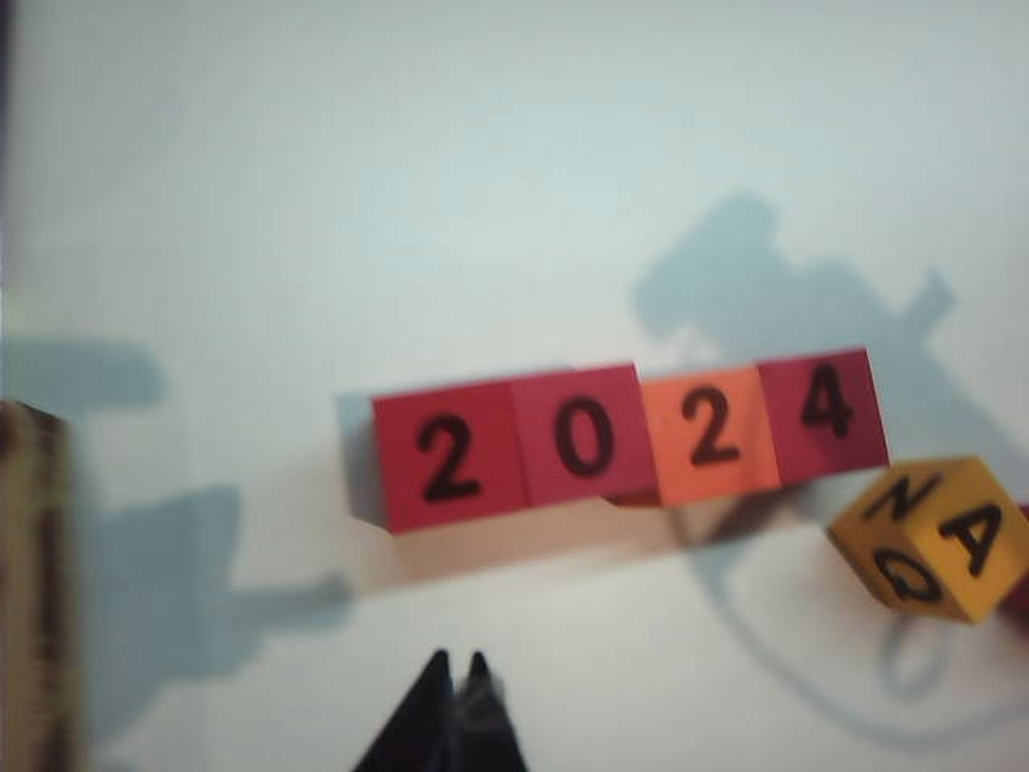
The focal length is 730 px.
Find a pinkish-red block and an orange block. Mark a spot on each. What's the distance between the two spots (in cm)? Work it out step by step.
Pinkish-red block: pixel (820, 398), depth: about 29.8 cm
Orange block: pixel (709, 427), depth: about 28.5 cm
Offset in the image plane: about 4.9 cm
Depth offset = 29.8 - 28.5 = 1.3 cm
Total distance = sqrt(offset in the image plane^2 + depth offset^2) = sqrt(4.9^2 + 1.3^2) = 5.1 cm
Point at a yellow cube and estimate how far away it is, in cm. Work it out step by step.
Position in the image: (934, 537)
Edges: (878, 597), (999, 484)
Apparent size = sqrt((999 - 878)^2 + (597 - 484)^2) = 166 px
True size: about 7.3 cm
Depth = focal length * true size / apparent size = 730 * 7.3 / 166 = 32.1 cm
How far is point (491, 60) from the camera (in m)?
0.35
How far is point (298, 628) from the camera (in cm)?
28.9
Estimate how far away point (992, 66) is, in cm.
41.2
